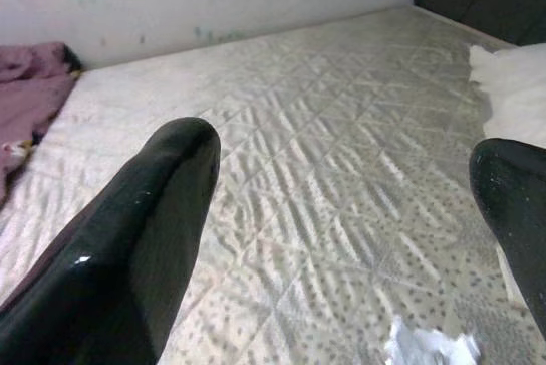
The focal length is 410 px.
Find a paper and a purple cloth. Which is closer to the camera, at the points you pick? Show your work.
Paper: at (431, 347), depth ≈ 42.6 cm
Purple cloth: at (30, 82), depth ≈ 113.5 cm
Comparison: 42.6 < 113.5
Answer: paper
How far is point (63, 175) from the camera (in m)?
0.801
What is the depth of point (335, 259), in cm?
55.7
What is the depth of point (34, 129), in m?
0.938
